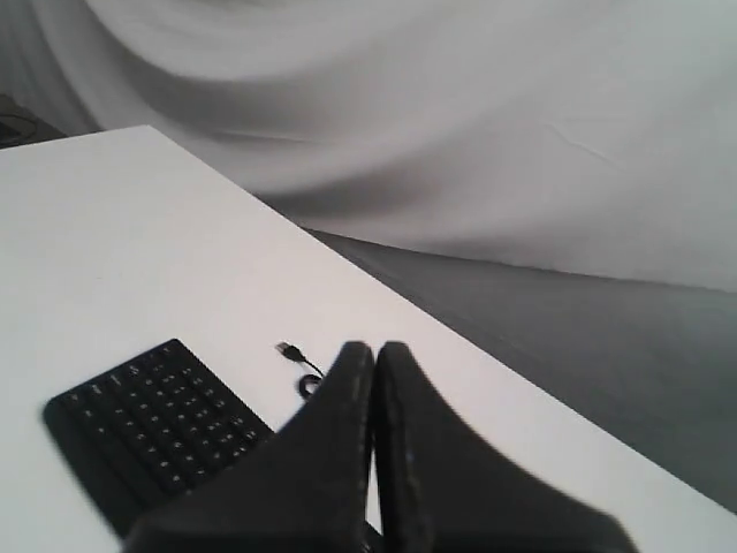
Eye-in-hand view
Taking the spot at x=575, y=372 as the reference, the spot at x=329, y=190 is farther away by 201 mm.
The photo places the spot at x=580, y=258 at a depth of 840 mm.
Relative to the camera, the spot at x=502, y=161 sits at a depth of 871 mm.
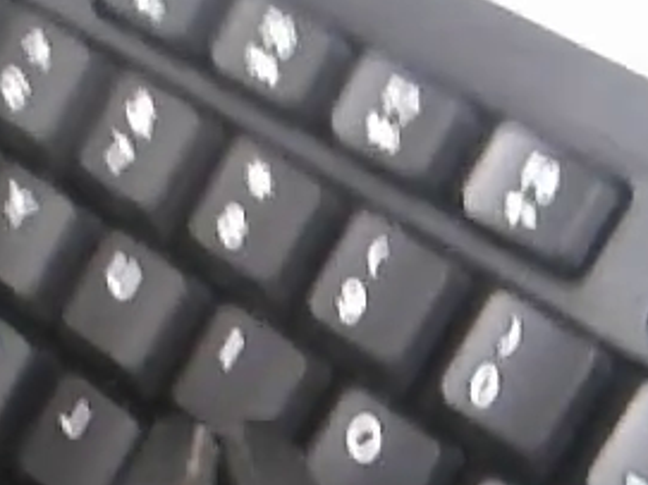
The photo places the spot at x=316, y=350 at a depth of 151 mm.
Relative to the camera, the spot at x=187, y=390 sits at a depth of 151 mm.
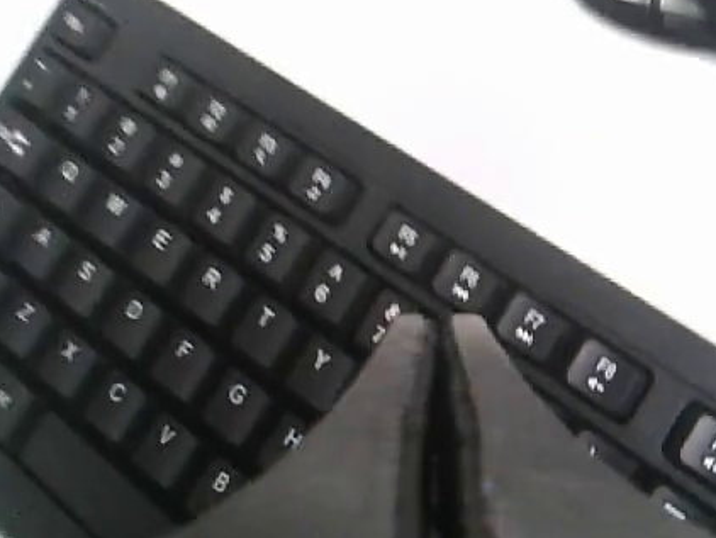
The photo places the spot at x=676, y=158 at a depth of 215 mm.
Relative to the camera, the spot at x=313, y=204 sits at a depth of 220 mm.
